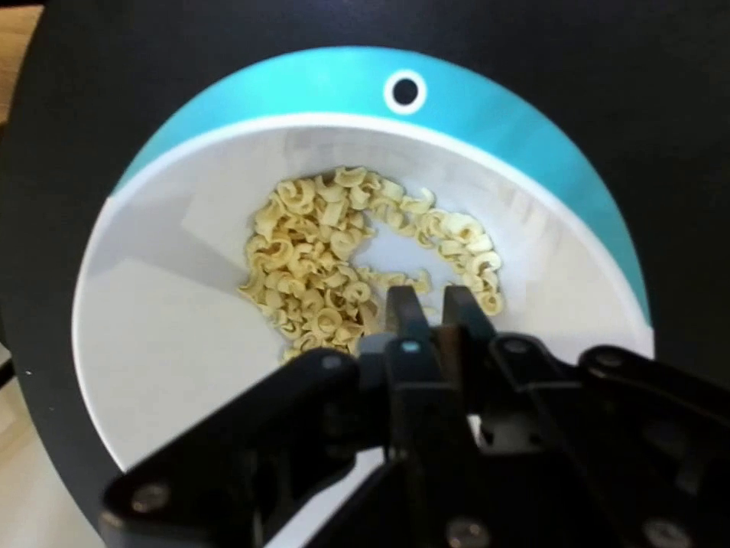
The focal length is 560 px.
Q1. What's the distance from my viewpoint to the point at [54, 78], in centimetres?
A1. 39.2 cm

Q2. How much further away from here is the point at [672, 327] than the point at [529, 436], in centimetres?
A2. 29.7 cm

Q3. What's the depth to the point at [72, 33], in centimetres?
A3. 37.7 cm

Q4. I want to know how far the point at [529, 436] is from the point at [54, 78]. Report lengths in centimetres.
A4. 41.9 cm

